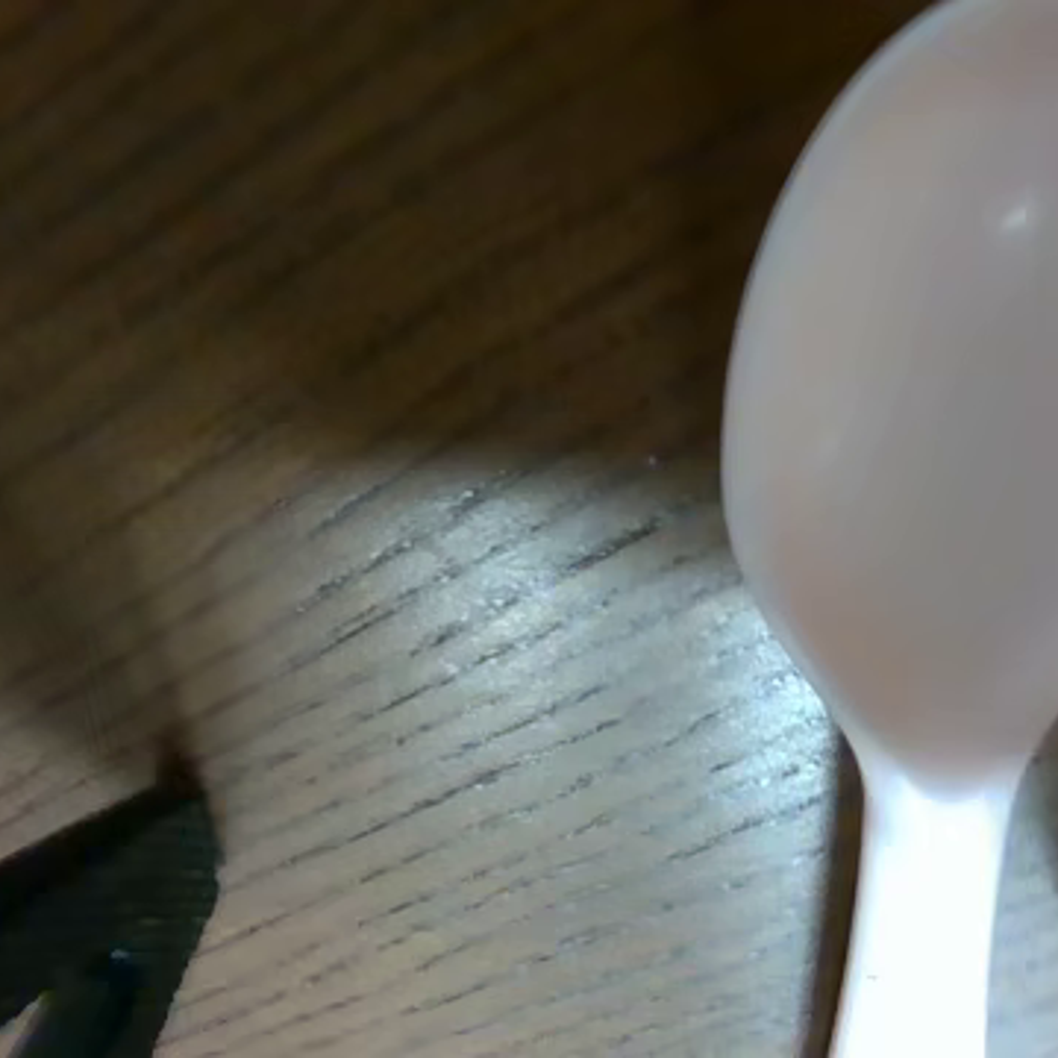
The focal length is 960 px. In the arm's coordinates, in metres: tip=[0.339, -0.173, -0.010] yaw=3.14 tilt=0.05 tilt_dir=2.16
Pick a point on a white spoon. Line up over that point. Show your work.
White spoon: pixel (974, 377)
Where the gripper would land: (638, 853)
Error right in the picture ~ 0.025 m
Error up in the picture ~ 0.052 m
Picture right, in the arm's axes = (cos(yaw), sin(yaw)) = (cos(3.14), sin(3.14)) = (-1.000, 0.002)
Picture up, in the arm's axes = (-sin(yaw), cos(yaw)) = (-0.002, -1.000)
Move = error right * picture right + error up * picture up = 0.025 * (-1.000, 0.002) + 0.052 * (-0.002, -1.000) = (-0.025, -0.052) m
Goal = tip + move = (0.339, -0.173) + (-0.025, -0.052) = (0.314, -0.225) m
Distance to move = sqrt((-0.025)**2 + (-0.052)**2) = 0.058 m
Already lined up (within 0.02 m)? 0.058 >= 0.02, so no
